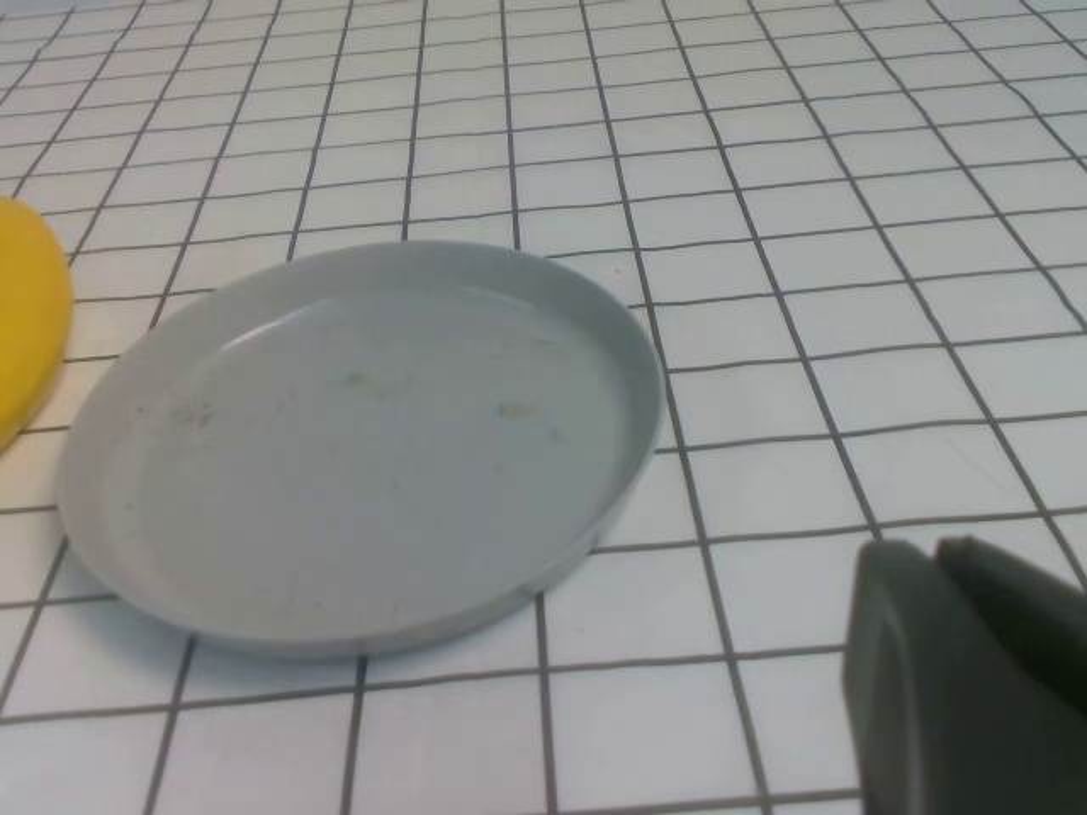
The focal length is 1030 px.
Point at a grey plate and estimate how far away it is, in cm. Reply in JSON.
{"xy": [366, 442], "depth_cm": 33.7}
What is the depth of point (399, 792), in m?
0.245
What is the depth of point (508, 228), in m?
0.435
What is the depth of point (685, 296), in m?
0.386
